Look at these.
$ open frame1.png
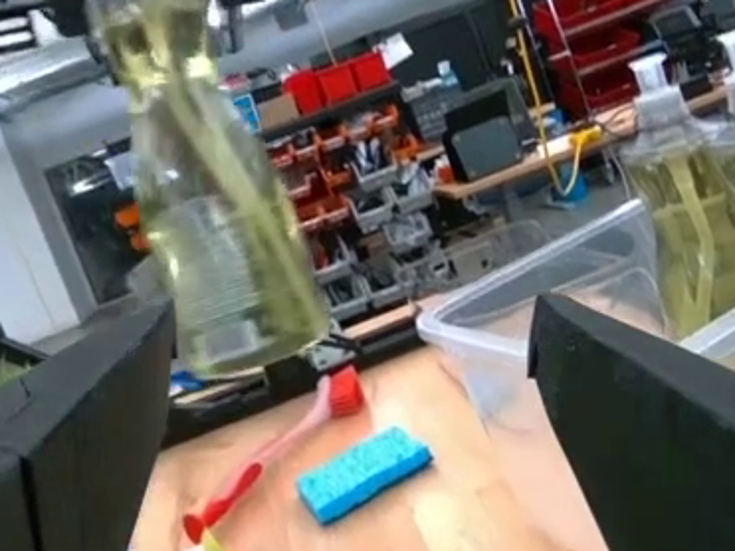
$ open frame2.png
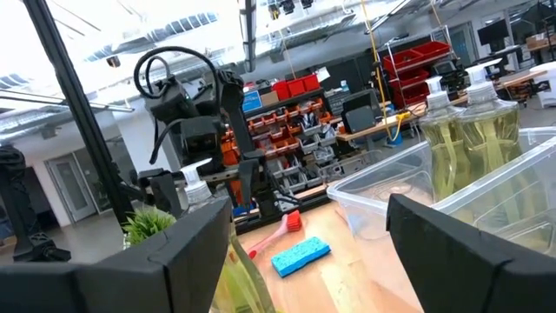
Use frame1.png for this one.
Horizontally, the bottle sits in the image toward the left.
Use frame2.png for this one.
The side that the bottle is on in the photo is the right.
